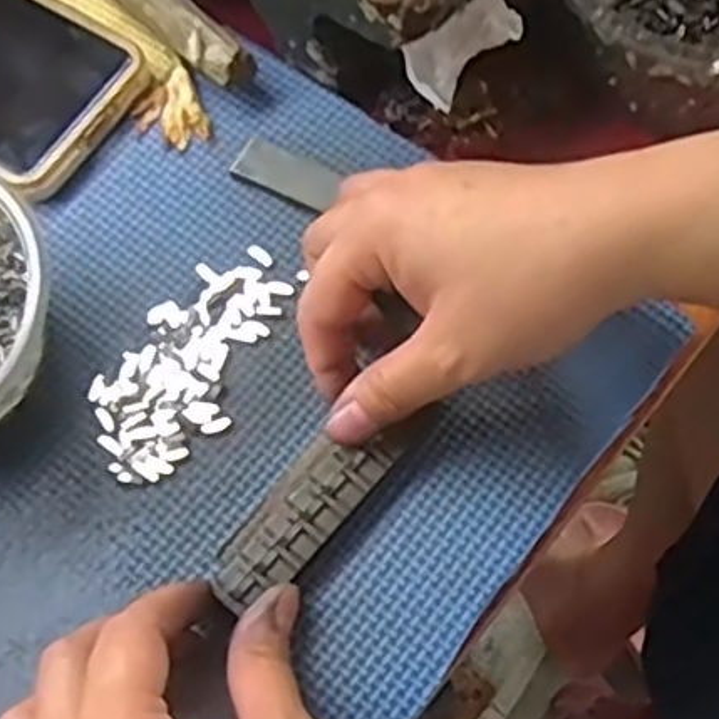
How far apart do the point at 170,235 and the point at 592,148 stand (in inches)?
6.74

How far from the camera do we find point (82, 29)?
419mm

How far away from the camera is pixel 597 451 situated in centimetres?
33.3

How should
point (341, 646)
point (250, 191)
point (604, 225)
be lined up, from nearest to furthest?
point (604, 225) < point (341, 646) < point (250, 191)

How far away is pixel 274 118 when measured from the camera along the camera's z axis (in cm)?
40.5

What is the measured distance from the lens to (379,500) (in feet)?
1.077

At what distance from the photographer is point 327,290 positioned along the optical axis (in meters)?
0.309

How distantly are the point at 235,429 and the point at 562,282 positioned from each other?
0.444 ft

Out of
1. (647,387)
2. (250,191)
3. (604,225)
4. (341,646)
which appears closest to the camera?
(604,225)

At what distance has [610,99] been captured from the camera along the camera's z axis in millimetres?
392

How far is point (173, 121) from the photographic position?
0.405 m

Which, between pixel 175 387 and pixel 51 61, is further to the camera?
pixel 51 61

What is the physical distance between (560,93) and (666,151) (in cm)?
13.5

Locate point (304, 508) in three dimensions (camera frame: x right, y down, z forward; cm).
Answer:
(-1.8, 5.1, 31.9)

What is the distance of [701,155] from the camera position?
0.264 metres

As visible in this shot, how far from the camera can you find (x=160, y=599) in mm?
286

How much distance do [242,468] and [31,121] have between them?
16.7 centimetres

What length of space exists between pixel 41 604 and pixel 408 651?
125mm

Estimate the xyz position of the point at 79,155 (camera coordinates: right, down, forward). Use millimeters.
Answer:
(-107, -77, 400)

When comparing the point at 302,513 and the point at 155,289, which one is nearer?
the point at 302,513

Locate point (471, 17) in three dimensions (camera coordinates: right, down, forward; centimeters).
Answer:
(4.3, -12.5, 37.3)

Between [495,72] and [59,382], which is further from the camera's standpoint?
[495,72]

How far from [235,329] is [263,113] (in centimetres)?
9.8
